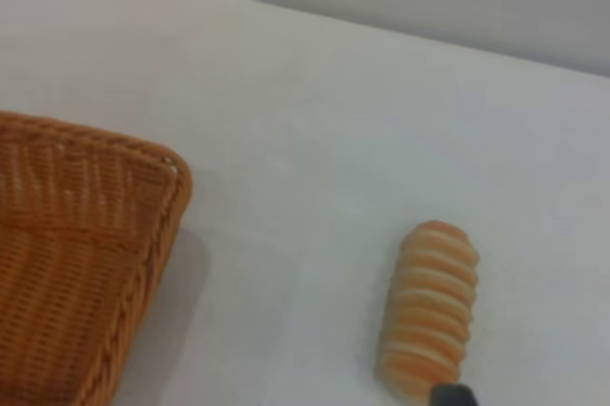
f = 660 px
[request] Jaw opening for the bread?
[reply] 6.1 cm
